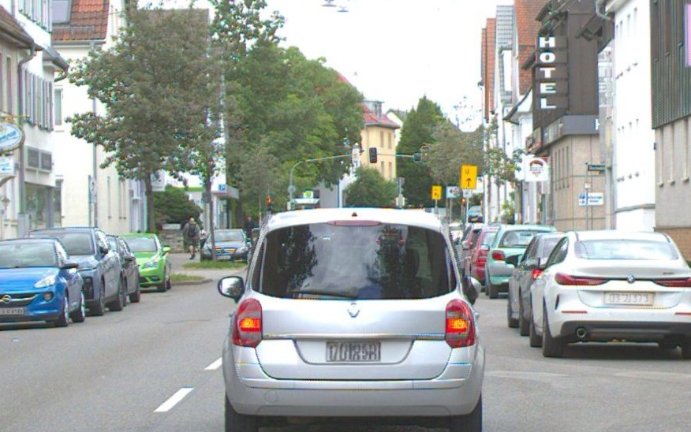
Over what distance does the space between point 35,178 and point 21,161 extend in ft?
8.37

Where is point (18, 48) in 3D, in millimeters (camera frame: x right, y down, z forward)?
(-8054, -4092, 66753)

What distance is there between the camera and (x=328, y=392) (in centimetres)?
1633

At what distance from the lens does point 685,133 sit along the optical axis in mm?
61371

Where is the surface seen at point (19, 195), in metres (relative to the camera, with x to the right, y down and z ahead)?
(-7.95, -0.51, 66.06)

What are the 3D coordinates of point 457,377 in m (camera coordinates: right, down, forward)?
(0.68, 0.97, 16.37)

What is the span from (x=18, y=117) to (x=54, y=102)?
30.6ft

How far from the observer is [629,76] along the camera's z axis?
75421 millimetres

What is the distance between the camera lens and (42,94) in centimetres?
7097

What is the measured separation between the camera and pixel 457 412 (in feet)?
53.6

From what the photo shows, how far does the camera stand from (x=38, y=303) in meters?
43.1

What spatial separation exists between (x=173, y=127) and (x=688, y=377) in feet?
151

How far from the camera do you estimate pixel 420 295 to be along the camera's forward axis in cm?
1643

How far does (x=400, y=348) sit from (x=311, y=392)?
603mm

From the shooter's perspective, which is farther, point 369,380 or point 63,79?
point 63,79

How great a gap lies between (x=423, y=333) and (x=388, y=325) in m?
0.22

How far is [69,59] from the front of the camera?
76.6 m

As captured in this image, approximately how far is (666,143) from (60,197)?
17.5 metres

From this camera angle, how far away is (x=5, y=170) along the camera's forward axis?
6319cm
